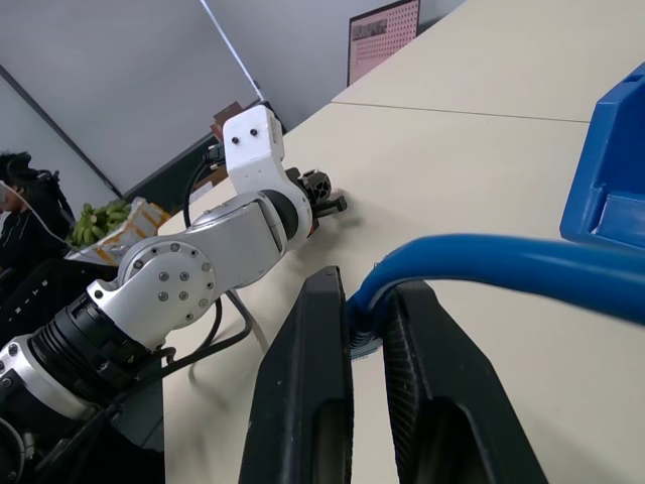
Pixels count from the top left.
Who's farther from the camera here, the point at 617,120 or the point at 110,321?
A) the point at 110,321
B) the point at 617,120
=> A)
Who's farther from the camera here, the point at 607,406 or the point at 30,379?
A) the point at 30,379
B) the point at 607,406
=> A)
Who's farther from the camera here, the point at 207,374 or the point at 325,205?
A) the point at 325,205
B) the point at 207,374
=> A)
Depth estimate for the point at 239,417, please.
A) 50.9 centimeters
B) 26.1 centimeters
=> B)
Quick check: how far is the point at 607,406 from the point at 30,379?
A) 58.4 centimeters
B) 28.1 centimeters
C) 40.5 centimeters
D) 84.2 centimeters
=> B)
